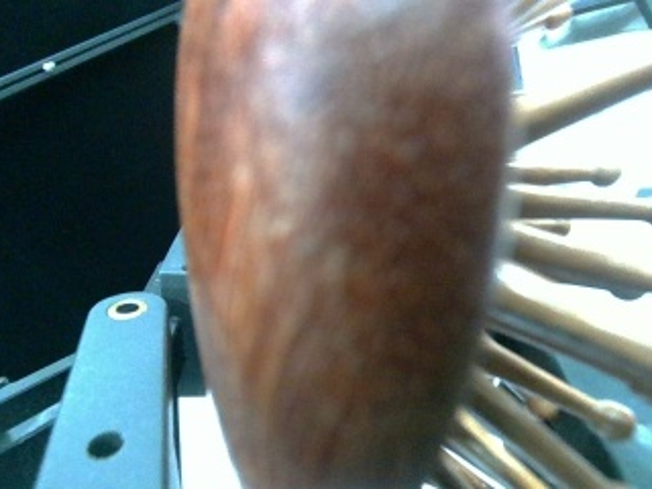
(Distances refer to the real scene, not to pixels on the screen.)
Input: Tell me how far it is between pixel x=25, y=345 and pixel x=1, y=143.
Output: They're about 530 mm apart.
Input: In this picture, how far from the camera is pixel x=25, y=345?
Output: That's 1115 mm.
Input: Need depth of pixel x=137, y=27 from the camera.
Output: I'd say 1093 mm.
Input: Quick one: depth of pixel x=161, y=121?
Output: Depth: 1227 mm.
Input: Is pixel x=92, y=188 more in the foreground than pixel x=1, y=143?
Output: No.
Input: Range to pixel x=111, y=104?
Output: Pixel x=111, y=104 sits about 1121 mm away.
